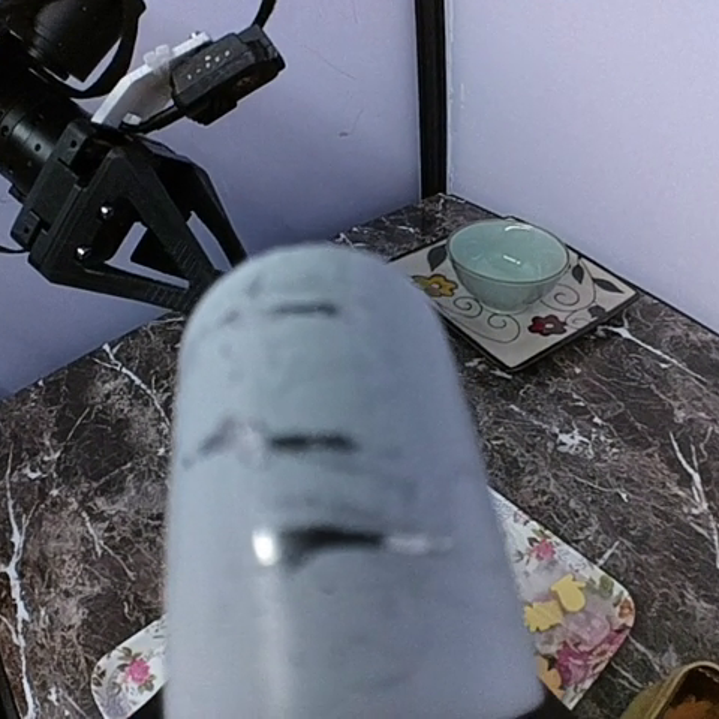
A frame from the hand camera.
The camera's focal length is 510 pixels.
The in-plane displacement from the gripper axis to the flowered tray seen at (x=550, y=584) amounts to 13 centimeters to the right and 17 centimeters down.
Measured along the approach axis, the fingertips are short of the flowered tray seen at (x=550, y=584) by 14 centimeters.
